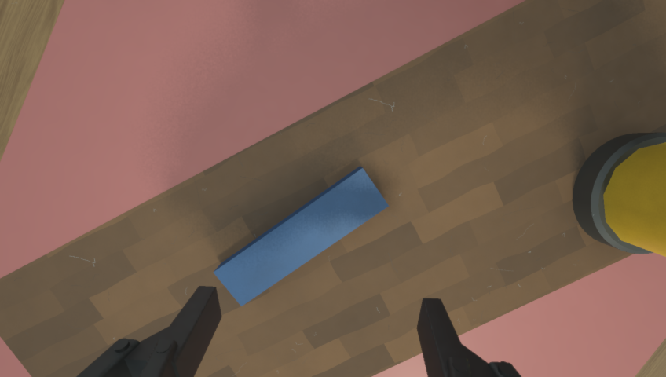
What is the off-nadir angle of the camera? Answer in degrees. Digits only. 10
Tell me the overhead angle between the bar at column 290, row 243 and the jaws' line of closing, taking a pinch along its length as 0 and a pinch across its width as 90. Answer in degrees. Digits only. 37
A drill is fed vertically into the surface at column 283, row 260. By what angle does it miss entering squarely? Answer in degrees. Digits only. 0
